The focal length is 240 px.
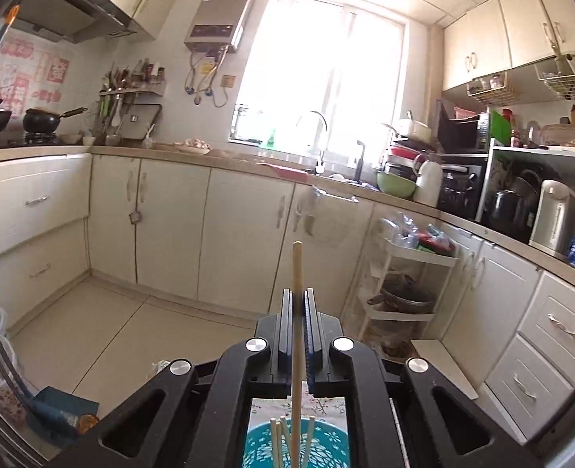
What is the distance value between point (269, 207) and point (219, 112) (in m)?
0.851

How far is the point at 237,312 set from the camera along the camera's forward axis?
118.0 centimetres

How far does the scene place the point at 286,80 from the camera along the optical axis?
141.5 centimetres

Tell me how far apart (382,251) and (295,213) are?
396mm

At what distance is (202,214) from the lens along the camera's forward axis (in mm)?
1035

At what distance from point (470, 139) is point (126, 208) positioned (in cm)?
194.8

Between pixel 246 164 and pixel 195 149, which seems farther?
pixel 195 149

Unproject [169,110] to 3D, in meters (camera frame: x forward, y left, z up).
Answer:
(1.362, 0.807, 0.834)

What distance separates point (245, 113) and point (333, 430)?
164.5 centimetres

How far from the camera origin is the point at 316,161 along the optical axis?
55.49 inches

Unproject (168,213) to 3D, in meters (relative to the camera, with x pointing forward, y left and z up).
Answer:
(1.028, 0.549, 0.095)

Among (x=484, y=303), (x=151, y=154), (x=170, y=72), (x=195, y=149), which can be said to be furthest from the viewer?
(x=170, y=72)

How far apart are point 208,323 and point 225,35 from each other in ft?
5.506

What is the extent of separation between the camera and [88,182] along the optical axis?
37.20 inches

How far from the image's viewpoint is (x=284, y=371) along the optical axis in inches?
2.78

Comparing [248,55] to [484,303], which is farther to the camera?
[248,55]

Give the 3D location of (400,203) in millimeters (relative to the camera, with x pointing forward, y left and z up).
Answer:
(1030, -516, 143)

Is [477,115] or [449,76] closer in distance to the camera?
[477,115]

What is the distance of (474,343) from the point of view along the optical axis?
653mm

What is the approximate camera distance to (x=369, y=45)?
134.9cm

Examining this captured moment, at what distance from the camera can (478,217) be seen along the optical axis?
0.940 m

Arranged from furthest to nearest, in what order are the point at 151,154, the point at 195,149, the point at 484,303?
the point at 195,149 → the point at 151,154 → the point at 484,303

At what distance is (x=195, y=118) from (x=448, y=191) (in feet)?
5.395
